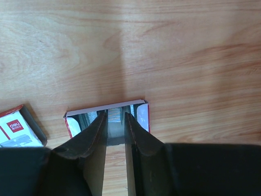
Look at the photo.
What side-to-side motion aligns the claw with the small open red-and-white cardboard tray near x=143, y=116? I need to move sideways to line up with the small open red-and-white cardboard tray near x=143, y=116, and the move is 29 mm to the right.
